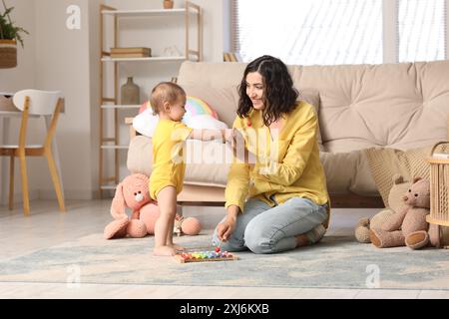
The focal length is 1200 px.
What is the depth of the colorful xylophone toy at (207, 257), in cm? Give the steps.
Edge pixels: (176, 258), (236, 255)
Physical span ≈ 20.9 cm
Span in pixels = √((236 − 176)² + (258 − 255)²) = 60 px
Depth = focal length × physical span ÷ span in pixels = 1200 × 20.9 ÷ 60 = 418.0 cm
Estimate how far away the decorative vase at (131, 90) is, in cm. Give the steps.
Edge pixels: (130, 76), (130, 104)
Physical span ≈ 21.3 cm
Span in pixels = 104 − 76 = 28 px
Depth = focal length × physical span ÷ span in pixels = 1200 × 21.3 ÷ 28 = 912.9 cm
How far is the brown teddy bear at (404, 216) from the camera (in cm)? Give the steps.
Edge pixels: (415, 178), (414, 249)
Physical span ≈ 27.2 cm
Span in pixels = √((415 − 414)² + (249 − 178)²) = 71 px
Depth = focal length × physical span ÷ span in pixels = 1200 × 27.2 ÷ 71 = 459.7 cm
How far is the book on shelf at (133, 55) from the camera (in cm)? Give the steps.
Edge pixels: (110, 56), (150, 56)
Physical span ≈ 29.7 cm
Span in pixels = 150 − 110 = 40 px
Depth = focal length × physical span ÷ span in pixels = 1200 × 29.7 ÷ 40 = 891.0 cm
